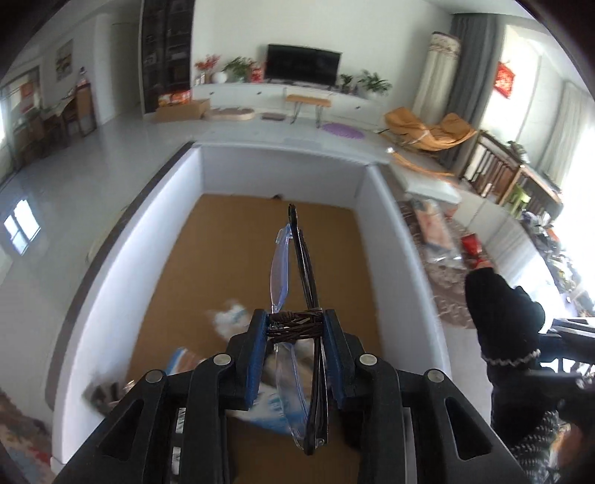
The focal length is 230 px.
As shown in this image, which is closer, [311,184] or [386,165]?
[311,184]

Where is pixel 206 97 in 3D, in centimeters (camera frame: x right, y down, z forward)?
(-109.4, -205.5, 225.2)

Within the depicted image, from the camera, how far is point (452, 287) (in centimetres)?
32.3

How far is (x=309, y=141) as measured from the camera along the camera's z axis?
195.2cm

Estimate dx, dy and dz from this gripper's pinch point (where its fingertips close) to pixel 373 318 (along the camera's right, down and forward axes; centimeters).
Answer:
(10.3, 4.1, 14.0)

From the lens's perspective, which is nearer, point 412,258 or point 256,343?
point 256,343

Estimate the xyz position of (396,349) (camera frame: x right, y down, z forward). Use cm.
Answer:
(11.1, 9.7, 21.4)

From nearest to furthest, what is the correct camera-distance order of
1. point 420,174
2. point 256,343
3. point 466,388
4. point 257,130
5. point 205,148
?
point 256,343
point 466,388
point 205,148
point 420,174
point 257,130

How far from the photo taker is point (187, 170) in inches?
11.74

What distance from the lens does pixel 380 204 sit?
0.298 m

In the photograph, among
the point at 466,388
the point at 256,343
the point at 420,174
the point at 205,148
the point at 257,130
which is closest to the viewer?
the point at 256,343

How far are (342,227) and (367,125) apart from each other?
109.94 inches

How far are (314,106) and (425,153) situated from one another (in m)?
1.451

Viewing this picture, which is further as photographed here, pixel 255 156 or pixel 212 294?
pixel 255 156

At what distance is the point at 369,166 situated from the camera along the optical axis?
33.1 centimetres

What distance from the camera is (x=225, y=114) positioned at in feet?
7.118

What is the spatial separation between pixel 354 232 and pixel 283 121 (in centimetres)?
241.0

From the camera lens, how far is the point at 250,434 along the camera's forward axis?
0.548ft

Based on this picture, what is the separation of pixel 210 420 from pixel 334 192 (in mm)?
373

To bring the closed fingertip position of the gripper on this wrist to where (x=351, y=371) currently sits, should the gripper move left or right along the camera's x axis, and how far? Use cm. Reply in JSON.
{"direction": "right", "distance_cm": 2.3}

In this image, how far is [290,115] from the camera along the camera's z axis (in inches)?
95.39

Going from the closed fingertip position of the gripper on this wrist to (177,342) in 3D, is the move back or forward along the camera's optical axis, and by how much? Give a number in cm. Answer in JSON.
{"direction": "forward", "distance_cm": 9.0}

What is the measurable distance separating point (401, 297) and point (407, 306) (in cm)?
1.5

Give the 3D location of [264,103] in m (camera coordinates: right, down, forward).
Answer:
(-0.329, -1.885, 2.328)

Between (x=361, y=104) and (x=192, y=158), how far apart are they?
9.194ft

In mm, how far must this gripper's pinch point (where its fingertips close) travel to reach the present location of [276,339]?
16

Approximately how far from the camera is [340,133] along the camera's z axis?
2.201 meters
